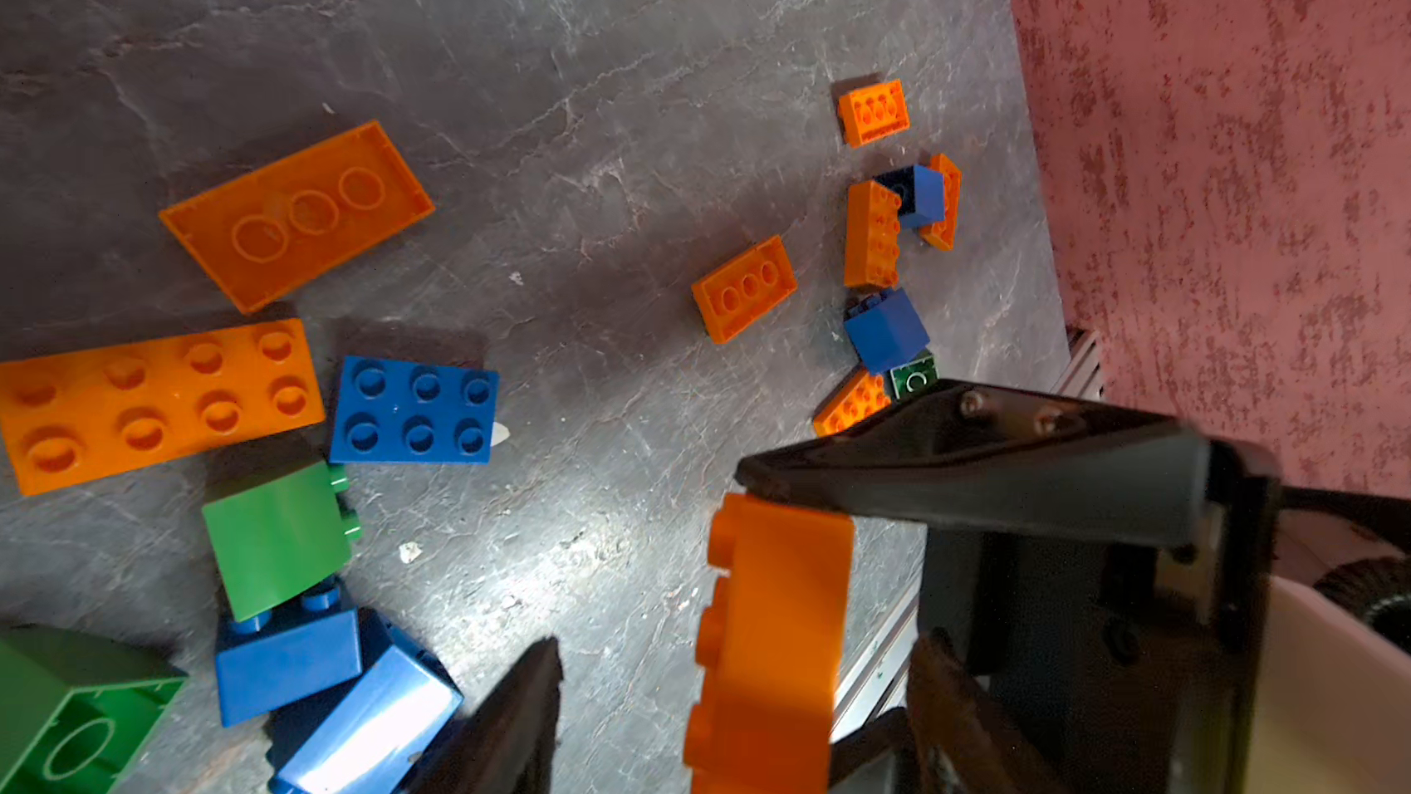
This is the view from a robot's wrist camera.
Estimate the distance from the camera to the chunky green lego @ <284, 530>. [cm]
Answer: 15.9 cm
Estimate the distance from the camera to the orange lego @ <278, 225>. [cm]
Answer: 17.2 cm
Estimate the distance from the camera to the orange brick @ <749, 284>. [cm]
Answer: 30.6 cm
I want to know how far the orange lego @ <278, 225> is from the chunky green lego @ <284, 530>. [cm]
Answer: 8.5 cm
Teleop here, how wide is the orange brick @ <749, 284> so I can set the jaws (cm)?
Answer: 3.4 cm
